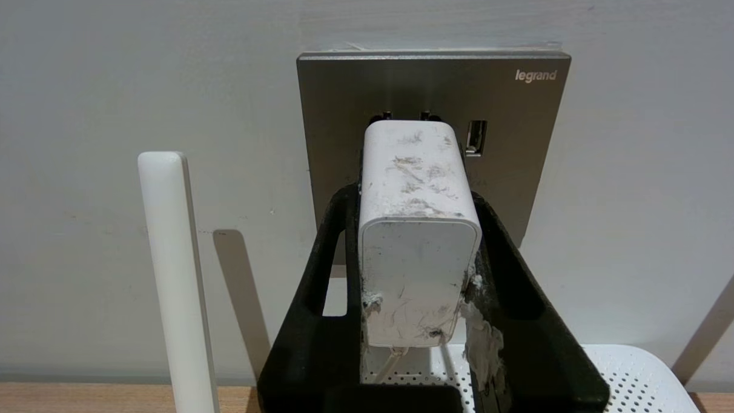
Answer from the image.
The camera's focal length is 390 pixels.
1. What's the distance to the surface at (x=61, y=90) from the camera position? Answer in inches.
Its depth is about 5.8 inches.
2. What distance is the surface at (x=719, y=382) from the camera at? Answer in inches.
The camera is 8.8 inches from the surface at (x=719, y=382).
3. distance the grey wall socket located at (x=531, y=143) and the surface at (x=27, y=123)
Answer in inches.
Around 7.6 inches.
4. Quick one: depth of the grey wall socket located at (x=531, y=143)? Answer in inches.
It's 5.6 inches away.
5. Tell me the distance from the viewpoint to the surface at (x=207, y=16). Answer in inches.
Roughly 5.2 inches from the viewpoint.
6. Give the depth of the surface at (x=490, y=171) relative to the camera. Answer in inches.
Looks like 5.8 inches.
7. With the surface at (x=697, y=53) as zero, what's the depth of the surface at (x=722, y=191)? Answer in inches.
Depth difference is 0.9 inches.
